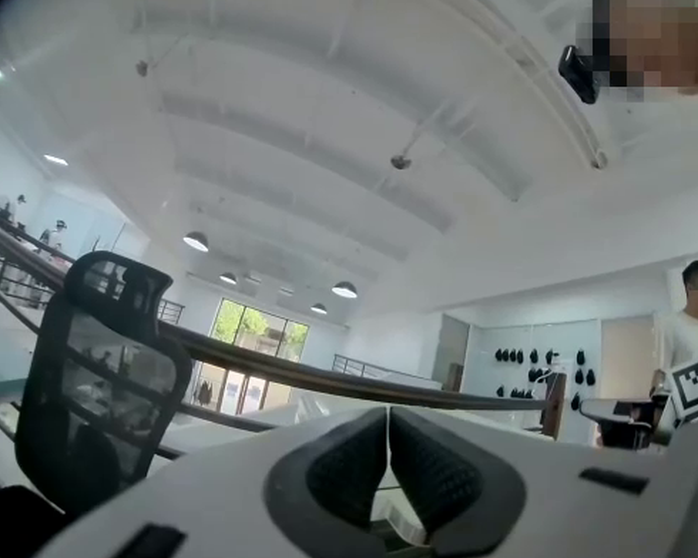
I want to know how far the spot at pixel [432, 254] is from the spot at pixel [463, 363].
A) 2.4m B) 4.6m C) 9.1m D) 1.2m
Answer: A
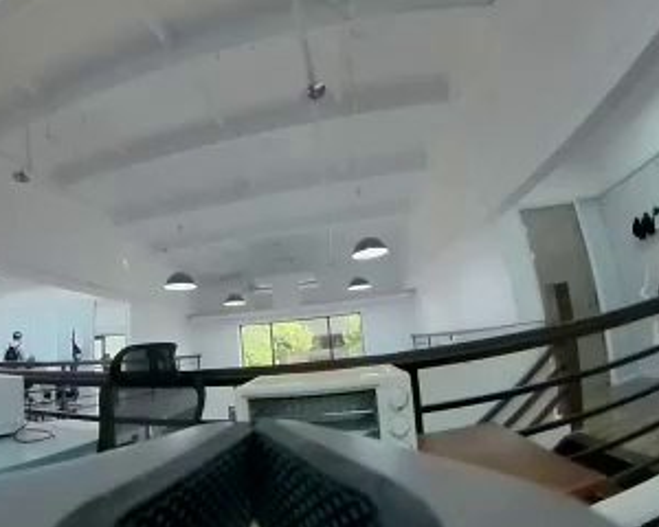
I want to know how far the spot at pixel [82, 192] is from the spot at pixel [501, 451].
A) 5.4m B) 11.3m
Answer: A
